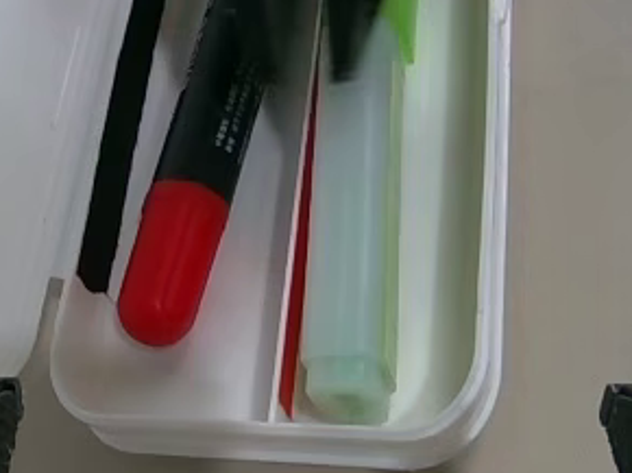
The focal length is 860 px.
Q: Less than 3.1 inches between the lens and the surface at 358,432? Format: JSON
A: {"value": false}
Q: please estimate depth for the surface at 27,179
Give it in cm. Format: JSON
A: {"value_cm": 16.5}
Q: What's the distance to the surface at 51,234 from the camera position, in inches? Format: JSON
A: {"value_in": 6.5}
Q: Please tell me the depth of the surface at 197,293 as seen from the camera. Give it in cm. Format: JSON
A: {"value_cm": 15.9}
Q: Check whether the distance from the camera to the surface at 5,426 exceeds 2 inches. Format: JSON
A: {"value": true}
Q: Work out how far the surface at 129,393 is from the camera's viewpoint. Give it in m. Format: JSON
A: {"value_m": 0.158}
